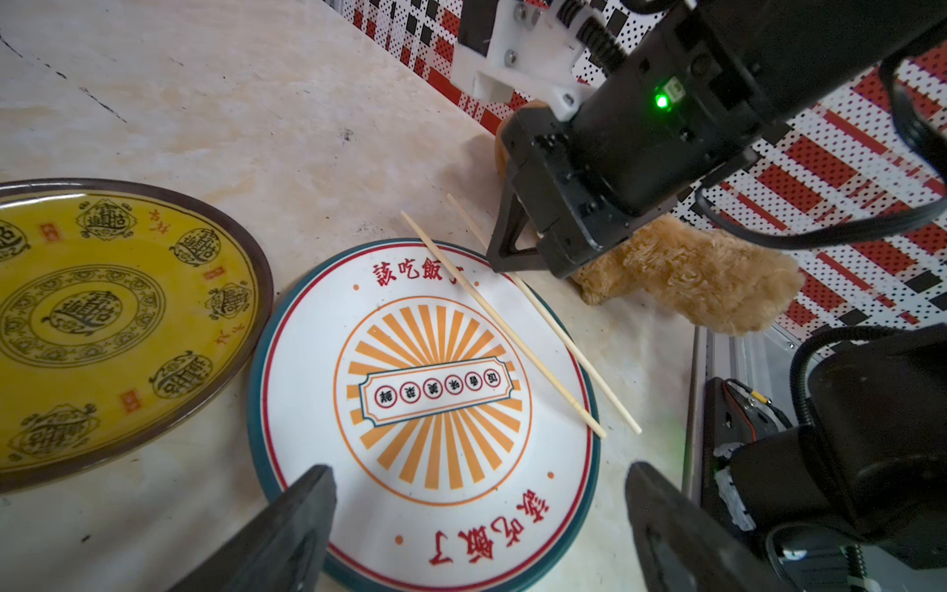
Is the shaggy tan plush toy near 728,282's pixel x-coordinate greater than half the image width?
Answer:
Yes
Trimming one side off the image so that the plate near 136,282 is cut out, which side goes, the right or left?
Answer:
Left
